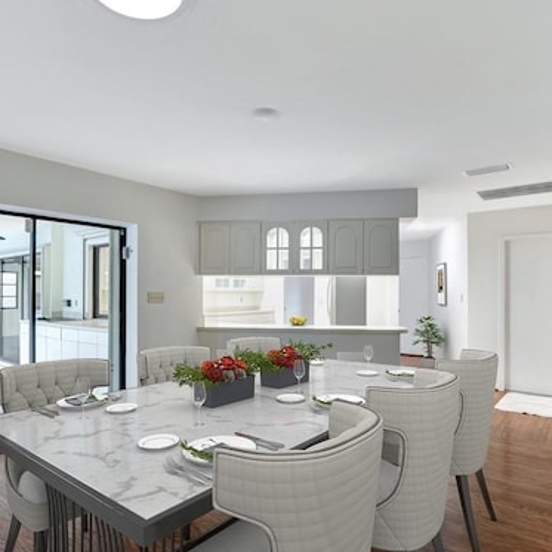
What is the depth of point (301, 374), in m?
2.338
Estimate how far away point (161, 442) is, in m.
1.525
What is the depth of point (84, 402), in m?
1.980
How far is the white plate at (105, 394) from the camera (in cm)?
215.2
